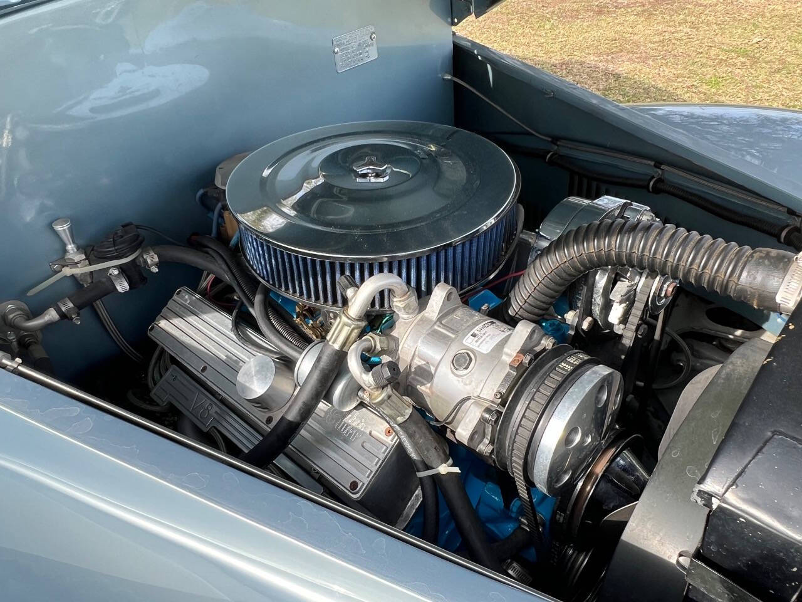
The black rubber hose at column 651, row 258 — how wide is it in reality? In inches, please. Just the number.
2.0
Could you tell me how far apart the black rubber hose at column 651, row 258 and the compressor label sticker at column 487, row 335 really are? In inches, please. Just the number.
7.4
Camera-to-compressor label sticker at column 487, row 335 range? In inches, please. Just the number.
40.0
